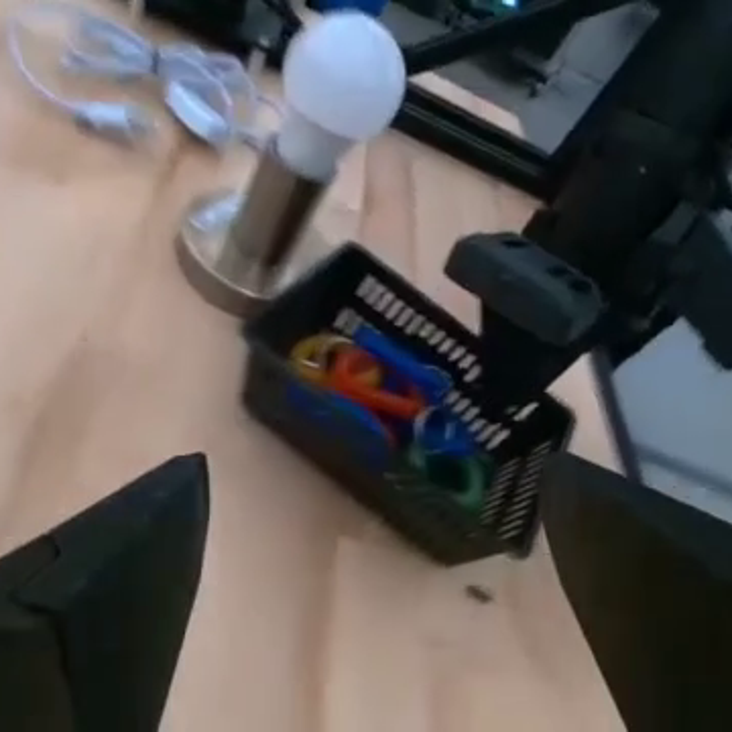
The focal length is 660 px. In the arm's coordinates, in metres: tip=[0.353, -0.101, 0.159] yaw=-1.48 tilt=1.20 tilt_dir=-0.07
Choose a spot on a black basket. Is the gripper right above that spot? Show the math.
Black basket: at (348, 293)
Going straight down, the gripper lands: below the image
Error right in the image ≈ 0.056 m
Error up in the image ≈ 0.236 m
Image right, in the arm's axes = (cos(yaw), sin(yaw)) = (cos(-1.48), sin(-1.48)) = (0.091, -0.996)
Image up, in the arm's axes = (-sin(yaw), cos(yaw)) = (0.996, 0.091)
Move = error right × image right + error up × image up = 0.056 × (0.091, -0.996) + 0.236 × (0.996, 0.091) = (0.240, -0.034) m
New position = tip + move = (0.353, -0.101) + (0.240, -0.034) = (0.593, -0.135) m
Length of the move = √(0.240² + (-0.034)²) = 0.242 m
Lined up (within 0.02 m)? 0.242 ≥ 0.02, so no
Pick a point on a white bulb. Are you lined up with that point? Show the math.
White bulb: at (344, 64)
Going straight down, the gripper lands: below the image
Error right in the image ≈ 0.004 m
Error up in the image ≈ 0.245 m
Image right, in the arm's axes = (cos(yaw), sin(yaw)) = (cos(-1.48), sin(-1.48)) = (0.091, -0.996)
Image up, in the arm's axes = (-sin(yaw), cos(yaw)) = (0.996, 0.091)
Move = error right × image right + error up × image up = 0.004 × (0.091, -0.996) + 0.245 × (0.996, 0.091) = (0.244, 0.018) m
New position = tip + move = (0.353, -0.101) + (0.244, 0.018) = (0.597, -0.083) m
Length of the move = √(0.244² + 0.018²) = 0.245 m
Lined up (within 0.02 m)? 0.245 ≥ 0.02, so no
